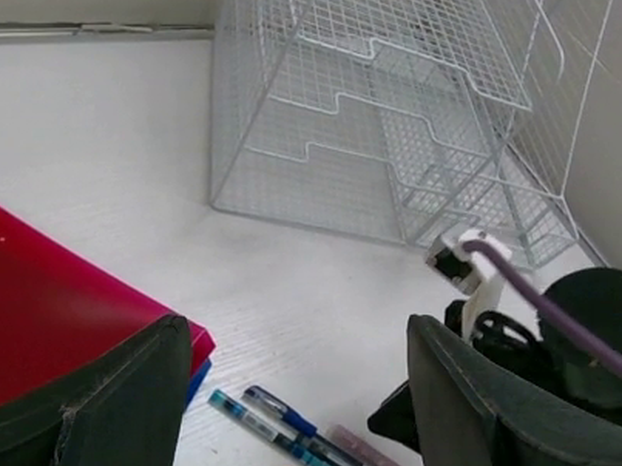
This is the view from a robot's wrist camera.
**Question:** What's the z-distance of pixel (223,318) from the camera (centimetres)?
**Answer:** The depth is 51.4 centimetres.

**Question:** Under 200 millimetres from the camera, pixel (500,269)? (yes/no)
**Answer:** No

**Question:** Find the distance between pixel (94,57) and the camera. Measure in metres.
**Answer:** About 0.641 metres.

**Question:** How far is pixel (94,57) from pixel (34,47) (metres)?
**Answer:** About 0.058 metres.

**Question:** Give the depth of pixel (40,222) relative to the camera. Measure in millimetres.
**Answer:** Pixel (40,222) sits about 499 millimetres away.

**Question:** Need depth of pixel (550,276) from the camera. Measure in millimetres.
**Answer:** It's roughly 734 millimetres from the lens.

